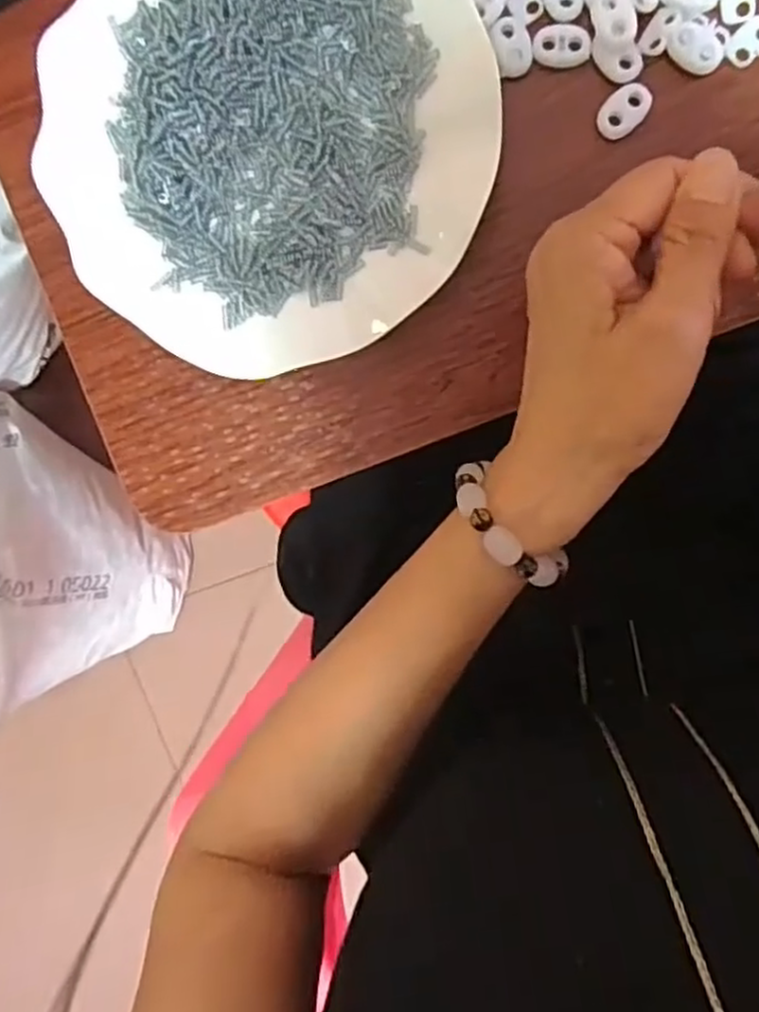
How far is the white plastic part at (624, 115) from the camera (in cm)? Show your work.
Opposite edges: (600, 135), (647, 88)
Physical size ≈ 2.7 cm
Size in the image = √((647 - 600)² + (135 - 88)²) = 66 px
Focal length ≈ 720 px
Distance from the camera = focal length · physical size / size in the image = 720 · 2.7 / 66 = 29.5 cm
